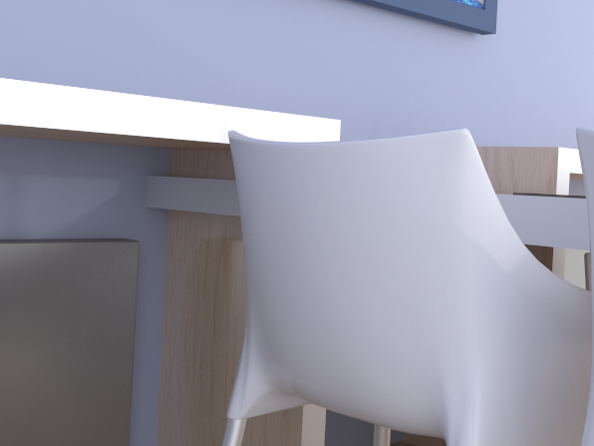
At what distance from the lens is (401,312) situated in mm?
1055

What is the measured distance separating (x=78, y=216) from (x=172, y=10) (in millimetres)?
490

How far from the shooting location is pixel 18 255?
1.65 meters

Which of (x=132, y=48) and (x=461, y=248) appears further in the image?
(x=132, y=48)

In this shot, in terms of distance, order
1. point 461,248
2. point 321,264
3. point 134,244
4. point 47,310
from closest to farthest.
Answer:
point 461,248 → point 321,264 → point 47,310 → point 134,244

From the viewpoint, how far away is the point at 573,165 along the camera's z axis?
220 cm

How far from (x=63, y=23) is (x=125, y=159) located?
30cm

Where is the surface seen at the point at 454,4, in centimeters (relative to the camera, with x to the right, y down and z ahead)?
(45, -62, 245)

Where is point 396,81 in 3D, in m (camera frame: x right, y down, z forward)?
(0.27, -0.39, 2.42)

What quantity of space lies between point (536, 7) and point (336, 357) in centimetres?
207

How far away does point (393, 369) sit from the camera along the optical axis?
42.6 inches

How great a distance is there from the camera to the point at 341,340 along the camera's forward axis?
1.12m

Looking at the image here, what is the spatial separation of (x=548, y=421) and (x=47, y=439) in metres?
1.00

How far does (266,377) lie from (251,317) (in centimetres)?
9

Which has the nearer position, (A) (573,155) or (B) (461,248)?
(B) (461,248)

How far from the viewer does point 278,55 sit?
2127 millimetres

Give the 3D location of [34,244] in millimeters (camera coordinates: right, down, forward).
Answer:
(-482, 40, 1664)

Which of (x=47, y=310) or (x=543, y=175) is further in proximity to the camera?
(x=543, y=175)

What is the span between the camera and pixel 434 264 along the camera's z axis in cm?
103

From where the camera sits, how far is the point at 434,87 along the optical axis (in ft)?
8.29

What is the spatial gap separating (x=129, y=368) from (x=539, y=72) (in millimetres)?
1758

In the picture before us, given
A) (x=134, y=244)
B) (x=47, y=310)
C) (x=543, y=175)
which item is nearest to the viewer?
(x=47, y=310)

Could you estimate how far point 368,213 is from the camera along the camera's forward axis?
1.05 m
